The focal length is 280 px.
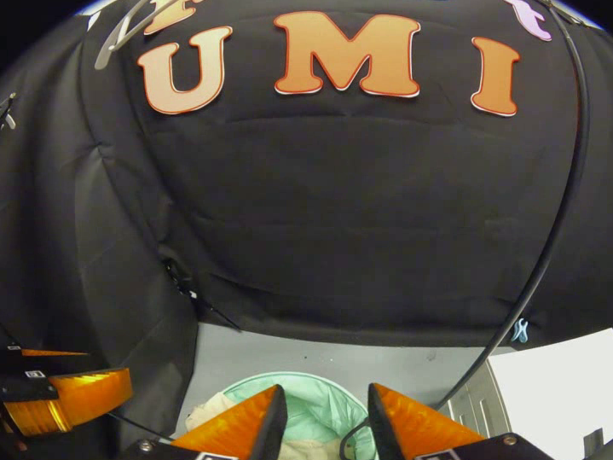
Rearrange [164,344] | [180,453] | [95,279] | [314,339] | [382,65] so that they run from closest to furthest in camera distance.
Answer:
[180,453], [382,65], [95,279], [164,344], [314,339]

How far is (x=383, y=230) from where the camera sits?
78.1 centimetres

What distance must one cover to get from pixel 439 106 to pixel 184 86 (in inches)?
27.01

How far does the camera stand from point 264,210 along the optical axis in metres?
0.797

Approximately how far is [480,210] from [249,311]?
3.106ft

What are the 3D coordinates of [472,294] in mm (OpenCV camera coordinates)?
(628, 254, 862)

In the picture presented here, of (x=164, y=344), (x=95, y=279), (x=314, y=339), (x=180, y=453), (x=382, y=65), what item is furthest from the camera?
(x=314, y=339)

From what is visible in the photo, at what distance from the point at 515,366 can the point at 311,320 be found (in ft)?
2.553

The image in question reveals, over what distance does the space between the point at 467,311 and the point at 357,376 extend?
1.813 feet

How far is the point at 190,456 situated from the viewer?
55 mm

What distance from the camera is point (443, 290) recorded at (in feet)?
2.859

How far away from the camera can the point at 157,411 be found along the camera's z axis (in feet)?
2.375

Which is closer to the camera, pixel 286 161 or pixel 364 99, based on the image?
pixel 364 99

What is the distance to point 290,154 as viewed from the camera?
700 mm

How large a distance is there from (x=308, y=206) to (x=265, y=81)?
0.419 metres

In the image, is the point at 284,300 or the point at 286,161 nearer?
the point at 286,161

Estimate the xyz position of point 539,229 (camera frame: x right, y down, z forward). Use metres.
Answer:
(0.794, -0.042, 0.686)

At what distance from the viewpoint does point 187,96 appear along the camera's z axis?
2.078 ft

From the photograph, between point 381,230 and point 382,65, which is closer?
point 382,65

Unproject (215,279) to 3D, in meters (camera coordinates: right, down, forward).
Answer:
(-0.347, 0.203, 0.973)

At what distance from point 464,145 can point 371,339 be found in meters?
0.927

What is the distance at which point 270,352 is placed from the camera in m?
1.077

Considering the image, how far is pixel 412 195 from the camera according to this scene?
2.338 ft
